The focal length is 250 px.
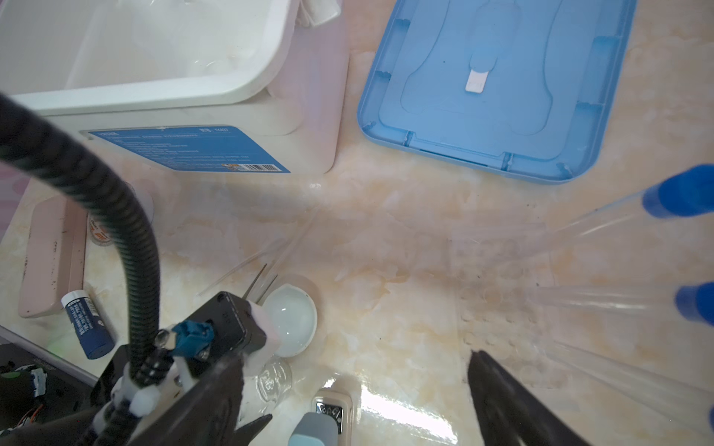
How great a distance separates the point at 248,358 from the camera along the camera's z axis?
0.136 metres

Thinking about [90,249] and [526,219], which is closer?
[526,219]

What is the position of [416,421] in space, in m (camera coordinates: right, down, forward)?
(0.056, 0.171, 0.231)

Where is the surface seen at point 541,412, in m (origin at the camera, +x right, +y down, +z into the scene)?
(0.048, 0.046, 0.065)

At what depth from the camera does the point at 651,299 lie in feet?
0.686

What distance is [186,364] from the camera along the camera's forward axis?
11.9 centimetres

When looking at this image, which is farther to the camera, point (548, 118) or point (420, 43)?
point (420, 43)

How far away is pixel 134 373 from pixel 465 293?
9.58 inches

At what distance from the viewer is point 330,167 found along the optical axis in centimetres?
30.4

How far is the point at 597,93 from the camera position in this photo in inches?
9.81

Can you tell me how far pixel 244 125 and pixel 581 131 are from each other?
31.3 centimetres

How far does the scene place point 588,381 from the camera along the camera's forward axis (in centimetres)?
20.7

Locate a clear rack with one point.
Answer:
(498, 270)

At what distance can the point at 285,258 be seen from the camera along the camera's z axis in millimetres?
299

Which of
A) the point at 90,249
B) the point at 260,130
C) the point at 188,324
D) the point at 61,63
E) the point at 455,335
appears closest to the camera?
the point at 188,324

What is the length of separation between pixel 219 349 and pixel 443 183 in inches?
9.55

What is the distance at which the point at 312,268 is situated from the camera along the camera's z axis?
0.943 feet

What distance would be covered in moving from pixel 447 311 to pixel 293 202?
20.8 centimetres
